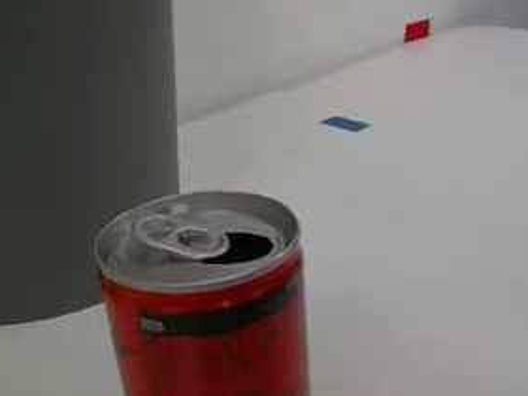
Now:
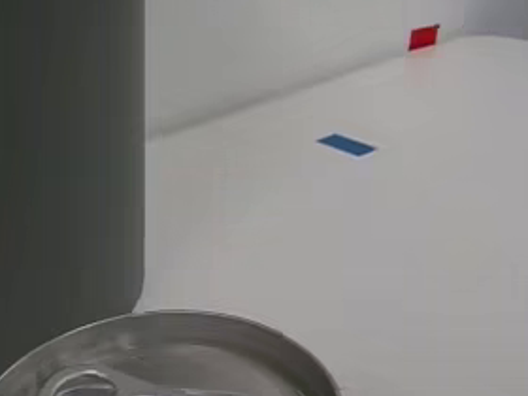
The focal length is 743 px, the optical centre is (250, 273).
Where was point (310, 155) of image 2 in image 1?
[314, 133]
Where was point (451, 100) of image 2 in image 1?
[438, 83]
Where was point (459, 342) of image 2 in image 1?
[426, 262]
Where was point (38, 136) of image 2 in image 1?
[101, 112]
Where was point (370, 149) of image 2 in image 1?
[365, 126]
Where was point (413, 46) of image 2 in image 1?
[408, 38]
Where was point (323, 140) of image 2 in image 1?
[325, 121]
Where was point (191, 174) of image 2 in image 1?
[214, 152]
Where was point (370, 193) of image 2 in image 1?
[363, 160]
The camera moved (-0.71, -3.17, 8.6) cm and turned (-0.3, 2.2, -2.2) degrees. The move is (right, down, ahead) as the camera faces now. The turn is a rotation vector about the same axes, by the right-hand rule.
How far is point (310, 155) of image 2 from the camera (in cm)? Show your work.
Same point in image 1: (314, 133)
Lens distortion: small
With the camera's turn undone = (314, 133) rotated by (0.3, -2.2, 2.2) degrees = (291, 131)
Disparity in y = 131 - 155 = -24 px
Pixels from centre = 131 - 273 = -142 px
Depth = (focal length * move down - pixels from centre * move ahead) / disparity = (743 * (-3.17) - (-142) * 8.6) / (-24) = (-2355.31 - (-1221.2)) / (-24) = -1134.11 / (-24) = 47.3 cm
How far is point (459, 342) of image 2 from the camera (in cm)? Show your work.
Same point in image 1: (426, 262)
Lens distortion: small
With the camera's turn undone = (426, 262) rotated by (0.3, -2.2, 2.2) degrees = (397, 264)
Disparity in y = 264 - 342 = -78 px
Pixels from centre = 264 - 273 = -9 px
Depth = (focal length * move down - pixels from centre * move ahead) / disparity = (743 * (-3.17) - (-9) * 8.6) / (-78) = (-2355.31 - (-77.4)) / (-78) = -2277.91 / (-78) = 29.2 cm
